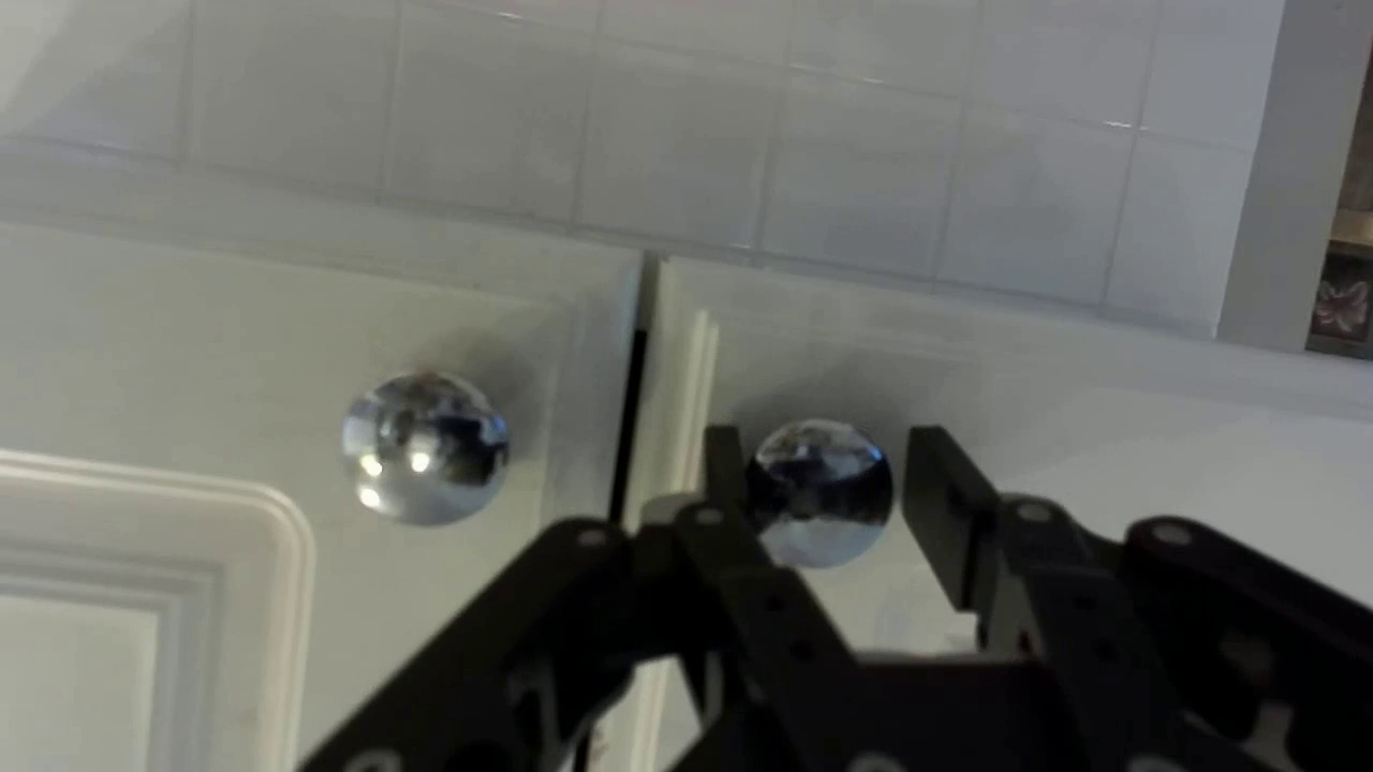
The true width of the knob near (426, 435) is 0.032 meters.
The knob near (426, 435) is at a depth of 0.151 meters.
